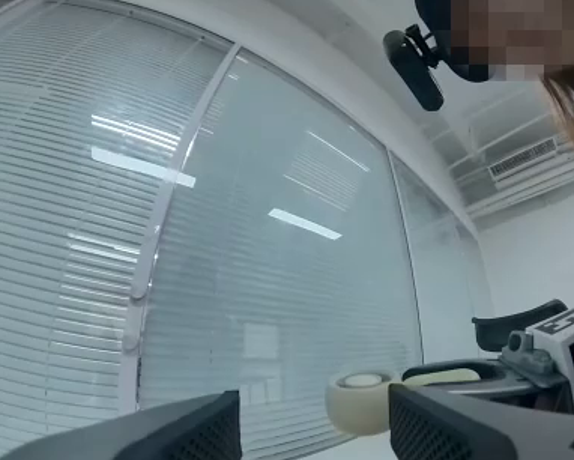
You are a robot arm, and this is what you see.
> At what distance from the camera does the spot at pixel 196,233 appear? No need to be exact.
552 millimetres
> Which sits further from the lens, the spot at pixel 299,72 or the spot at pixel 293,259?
the spot at pixel 299,72
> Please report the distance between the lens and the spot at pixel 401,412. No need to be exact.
65 millimetres
